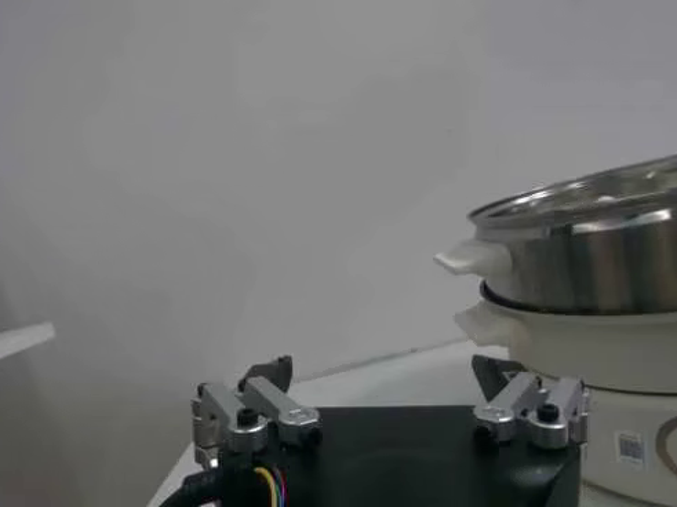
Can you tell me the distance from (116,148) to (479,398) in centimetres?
61.5

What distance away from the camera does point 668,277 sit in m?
0.251

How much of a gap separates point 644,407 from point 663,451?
0.029m

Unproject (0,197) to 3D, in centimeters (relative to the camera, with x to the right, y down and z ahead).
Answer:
(-50.6, -8.4, 69.8)

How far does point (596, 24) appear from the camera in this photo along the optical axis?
0.647 m

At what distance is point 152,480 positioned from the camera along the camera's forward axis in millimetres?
771

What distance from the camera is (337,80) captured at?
0.668 metres

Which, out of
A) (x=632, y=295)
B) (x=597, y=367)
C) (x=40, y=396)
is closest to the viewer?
(x=632, y=295)

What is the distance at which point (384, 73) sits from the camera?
26.22 inches

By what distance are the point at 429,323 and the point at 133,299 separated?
18.49 inches

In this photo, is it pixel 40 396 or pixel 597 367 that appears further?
pixel 40 396

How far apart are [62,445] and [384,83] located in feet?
2.558

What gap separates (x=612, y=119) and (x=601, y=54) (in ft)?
0.316

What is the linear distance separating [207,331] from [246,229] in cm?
17.6

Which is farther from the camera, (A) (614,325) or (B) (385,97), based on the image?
(B) (385,97)

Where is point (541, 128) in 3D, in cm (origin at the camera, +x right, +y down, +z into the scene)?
(30.8, -18.9, 67.2)

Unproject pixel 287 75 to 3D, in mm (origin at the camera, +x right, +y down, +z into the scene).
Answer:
(-74, -261, 668)

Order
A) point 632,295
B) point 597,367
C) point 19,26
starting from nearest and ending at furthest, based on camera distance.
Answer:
point 632,295
point 597,367
point 19,26

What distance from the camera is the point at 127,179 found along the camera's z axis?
69.3 cm

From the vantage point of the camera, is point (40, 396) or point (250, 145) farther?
point (40, 396)

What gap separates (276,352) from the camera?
73.4 cm

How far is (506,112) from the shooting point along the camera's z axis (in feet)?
2.199

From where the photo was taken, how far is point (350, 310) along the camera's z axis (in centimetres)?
72.2
